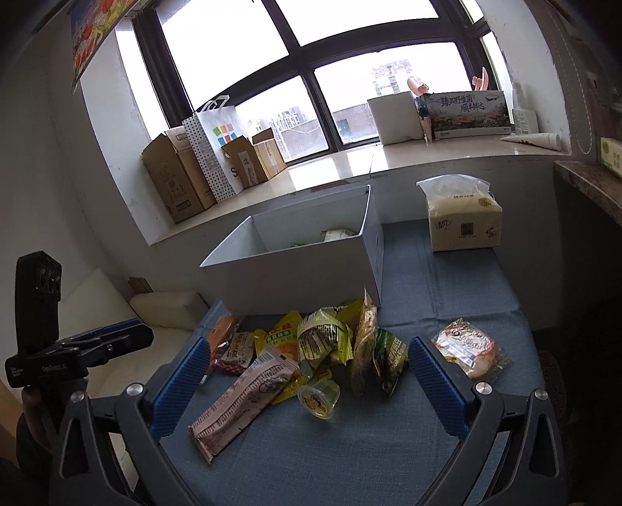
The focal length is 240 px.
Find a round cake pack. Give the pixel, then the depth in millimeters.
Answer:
(469, 346), 202 millimeters

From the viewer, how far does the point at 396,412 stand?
200mm

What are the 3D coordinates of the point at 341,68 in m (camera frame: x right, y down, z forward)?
(0.148, -0.853, 0.743)

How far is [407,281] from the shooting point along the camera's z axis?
354mm

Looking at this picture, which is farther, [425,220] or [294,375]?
[425,220]

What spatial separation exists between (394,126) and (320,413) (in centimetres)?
83.9

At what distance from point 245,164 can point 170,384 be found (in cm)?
94.4

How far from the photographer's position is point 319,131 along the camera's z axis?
37.59 inches

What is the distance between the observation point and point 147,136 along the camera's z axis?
0.834 meters

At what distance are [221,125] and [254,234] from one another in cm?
66.3

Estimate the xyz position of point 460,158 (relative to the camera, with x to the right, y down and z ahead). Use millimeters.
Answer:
(318, -229, 380)

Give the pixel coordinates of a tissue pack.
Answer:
(463,218)

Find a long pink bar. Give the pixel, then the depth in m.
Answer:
[243,397], 0.246 m

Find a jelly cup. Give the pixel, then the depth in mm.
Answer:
(319, 397), 217 mm

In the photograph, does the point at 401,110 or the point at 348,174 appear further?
the point at 401,110

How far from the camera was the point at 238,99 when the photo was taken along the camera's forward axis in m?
0.910

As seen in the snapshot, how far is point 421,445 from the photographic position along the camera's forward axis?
16.0 cm

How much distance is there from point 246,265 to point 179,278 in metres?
0.726

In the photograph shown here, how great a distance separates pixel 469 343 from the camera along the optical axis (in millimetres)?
206

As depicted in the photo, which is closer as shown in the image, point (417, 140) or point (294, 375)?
point (294, 375)

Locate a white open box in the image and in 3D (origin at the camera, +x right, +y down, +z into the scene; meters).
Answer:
[307,273], at (0.001, 0.005, 0.329)

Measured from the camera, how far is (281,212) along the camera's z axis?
0.516m
